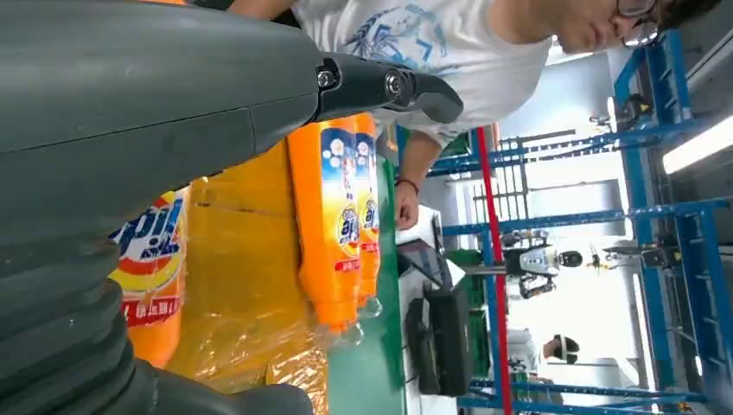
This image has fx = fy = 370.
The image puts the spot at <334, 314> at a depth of 0.42 m.
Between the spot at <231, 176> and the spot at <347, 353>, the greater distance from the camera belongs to the spot at <347, 353>.
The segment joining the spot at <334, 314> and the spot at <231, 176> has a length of 0.19 m.
